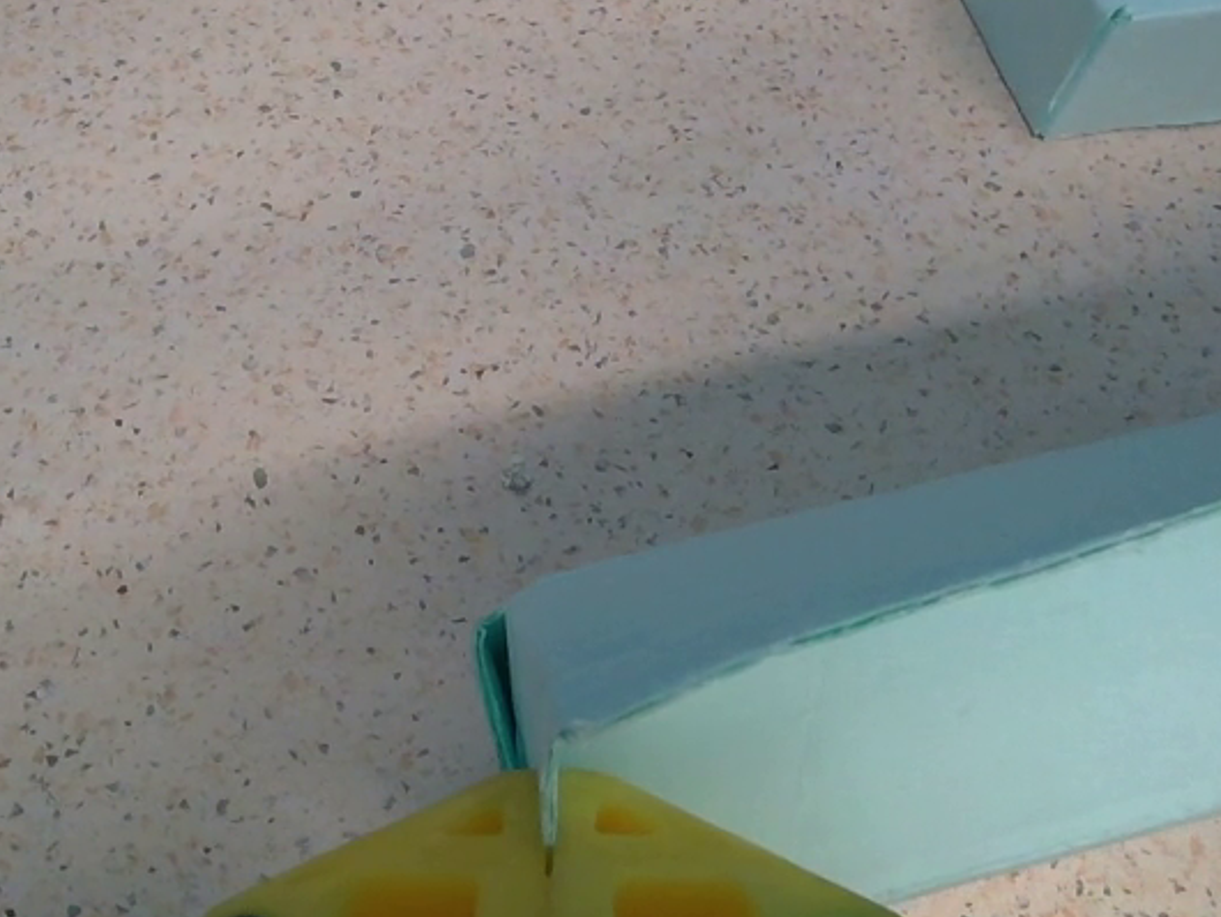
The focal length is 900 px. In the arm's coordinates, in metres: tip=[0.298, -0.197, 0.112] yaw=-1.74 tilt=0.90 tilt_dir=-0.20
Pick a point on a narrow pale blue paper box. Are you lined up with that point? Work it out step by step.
Narrow pale blue paper box: pixel (1104, 38)
Going straight down, the gripper lands at: (535, 866)
Offset right in the picture ≈ 0.148 m
Offset up in the picture ≈ 0.203 m
Picture right, in the arm's axes = (cos(yaw), sin(yaw)) = (cos(-1.74), sin(-1.74)) = (-0.168, -0.986)
Picture up, in the arm's axes = (-sin(yaw), cos(yaw)) = (0.986, -0.168)
Move = offset right × picture right + offset up × picture up = 0.148 × (-0.168, -0.986) + 0.203 × (0.986, -0.168) = (0.175, -0.180) m
Goal = tip + move = (0.298, -0.197) + (0.175, -0.180) = (0.473, -0.377) m
Distance to move = √(0.175² + (-0.180)²) = 0.251 m
Lined up (within 0.02 m)? 0.251 ≥ 0.02, so no
